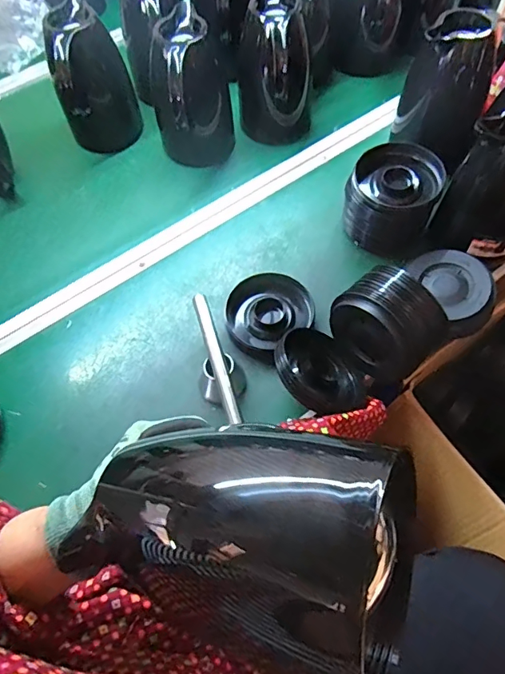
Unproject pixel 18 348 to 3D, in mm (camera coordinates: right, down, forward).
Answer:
(-333, 17, 656)

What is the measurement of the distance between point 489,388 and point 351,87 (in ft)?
2.027

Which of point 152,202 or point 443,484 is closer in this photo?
point 443,484

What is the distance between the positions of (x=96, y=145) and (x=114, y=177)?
0.070 metres

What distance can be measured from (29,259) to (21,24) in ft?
1.919

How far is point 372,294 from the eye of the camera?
54.7 centimetres

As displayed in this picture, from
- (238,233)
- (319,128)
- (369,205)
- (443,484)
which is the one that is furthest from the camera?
(319,128)

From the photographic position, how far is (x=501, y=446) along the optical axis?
2.399 feet

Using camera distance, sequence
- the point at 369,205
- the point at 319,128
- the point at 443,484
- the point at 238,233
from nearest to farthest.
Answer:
1. the point at 443,484
2. the point at 369,205
3. the point at 238,233
4. the point at 319,128

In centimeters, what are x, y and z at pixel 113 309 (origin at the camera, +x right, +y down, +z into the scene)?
(-20.5, -4.2, 68.2)

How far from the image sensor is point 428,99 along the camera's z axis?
27.28 inches

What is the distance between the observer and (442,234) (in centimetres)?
66.7

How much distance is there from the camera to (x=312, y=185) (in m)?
0.782

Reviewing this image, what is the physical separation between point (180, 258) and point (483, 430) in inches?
21.85

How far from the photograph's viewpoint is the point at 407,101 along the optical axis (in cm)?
72.6

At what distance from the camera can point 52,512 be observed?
32.2 centimetres

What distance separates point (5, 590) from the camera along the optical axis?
0.990 feet

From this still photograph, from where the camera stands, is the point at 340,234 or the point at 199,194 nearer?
the point at 340,234

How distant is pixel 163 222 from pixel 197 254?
0.092m

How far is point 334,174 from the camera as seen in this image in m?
0.780

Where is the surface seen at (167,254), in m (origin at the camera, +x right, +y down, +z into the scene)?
(-0.135, -0.131, 0.731)

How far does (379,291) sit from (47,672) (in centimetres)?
46.4

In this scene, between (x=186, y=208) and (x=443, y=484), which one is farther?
(x=186, y=208)
